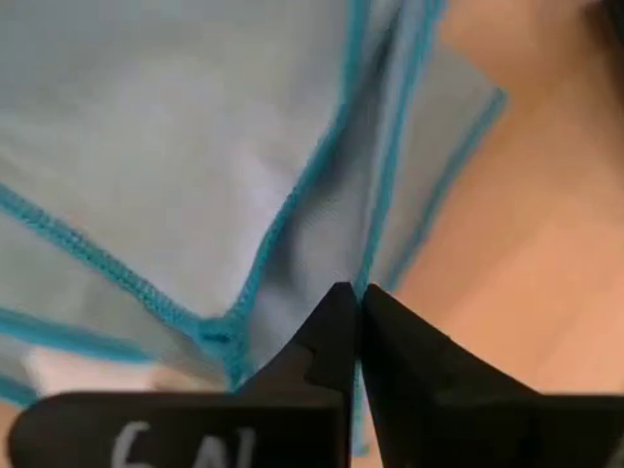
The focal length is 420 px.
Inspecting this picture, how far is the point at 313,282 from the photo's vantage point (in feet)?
0.483

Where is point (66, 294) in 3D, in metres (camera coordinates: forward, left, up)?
(0.118, 0.069, -0.017)

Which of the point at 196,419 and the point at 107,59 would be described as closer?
the point at 196,419

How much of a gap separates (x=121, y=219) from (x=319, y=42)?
0.094 meters

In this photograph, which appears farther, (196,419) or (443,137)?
(443,137)

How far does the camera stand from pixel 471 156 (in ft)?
0.596

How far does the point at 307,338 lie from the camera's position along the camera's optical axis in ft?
0.239

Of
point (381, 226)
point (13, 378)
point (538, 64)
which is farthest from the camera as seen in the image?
point (538, 64)

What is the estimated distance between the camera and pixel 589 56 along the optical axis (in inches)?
8.63

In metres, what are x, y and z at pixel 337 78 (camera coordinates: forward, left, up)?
(0.158, -0.009, 0.058)

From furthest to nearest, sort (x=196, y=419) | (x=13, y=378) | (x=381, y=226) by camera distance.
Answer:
(x=381, y=226) → (x=13, y=378) → (x=196, y=419)

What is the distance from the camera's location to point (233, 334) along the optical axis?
0.447ft

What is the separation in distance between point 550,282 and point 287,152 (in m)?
0.138

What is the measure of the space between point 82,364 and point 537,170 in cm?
19.9

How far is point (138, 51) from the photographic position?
13.0 cm

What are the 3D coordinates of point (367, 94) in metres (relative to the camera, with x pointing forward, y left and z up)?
(0.163, -0.021, 0.054)

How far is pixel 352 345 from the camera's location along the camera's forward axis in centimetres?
7.1

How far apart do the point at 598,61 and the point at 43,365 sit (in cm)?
27.9

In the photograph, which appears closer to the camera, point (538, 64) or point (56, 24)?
point (56, 24)

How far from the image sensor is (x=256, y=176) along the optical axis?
143 mm

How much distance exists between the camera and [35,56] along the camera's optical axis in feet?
0.389

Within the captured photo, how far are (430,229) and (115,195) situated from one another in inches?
4.57

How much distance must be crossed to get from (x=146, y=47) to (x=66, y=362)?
0.318 feet
